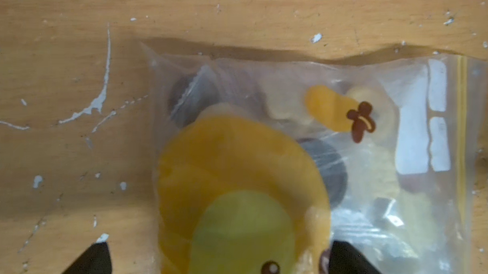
With a tolerance of 0.7 inches, is the gripper pointed at the ziploc bag at (x=302, y=155)? Yes or no?

No.

How far must the end effector move forward until its tips are level with the ziploc bag at (x=302, y=155), in inches?

1.2

